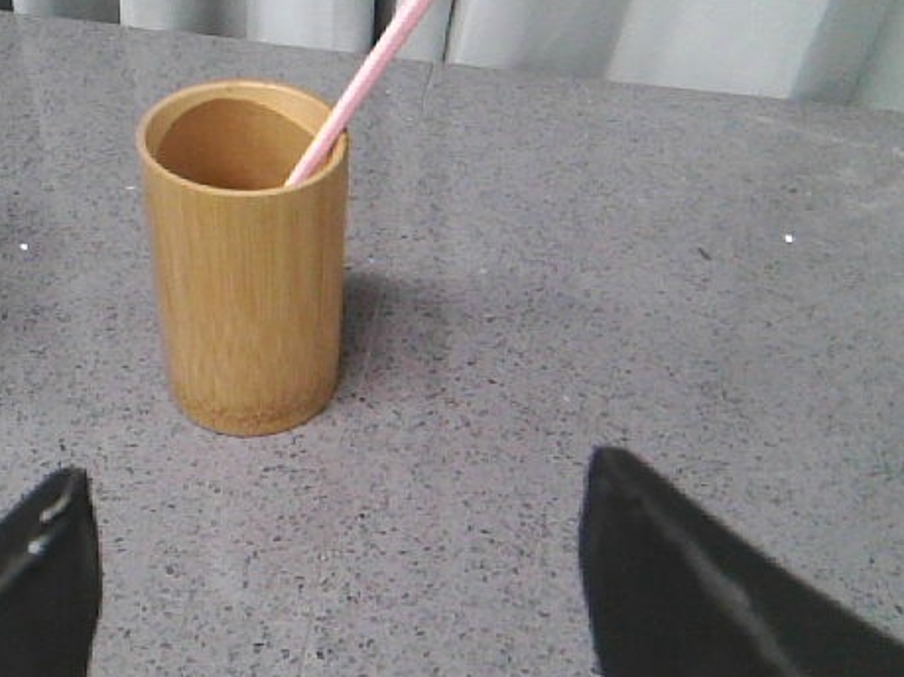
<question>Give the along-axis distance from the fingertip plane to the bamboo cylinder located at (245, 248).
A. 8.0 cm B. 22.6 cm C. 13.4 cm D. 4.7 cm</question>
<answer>B</answer>
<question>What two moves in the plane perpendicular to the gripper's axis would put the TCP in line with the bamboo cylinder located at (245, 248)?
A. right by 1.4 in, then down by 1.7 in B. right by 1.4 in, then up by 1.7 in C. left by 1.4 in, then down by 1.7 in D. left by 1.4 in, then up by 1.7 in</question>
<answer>C</answer>
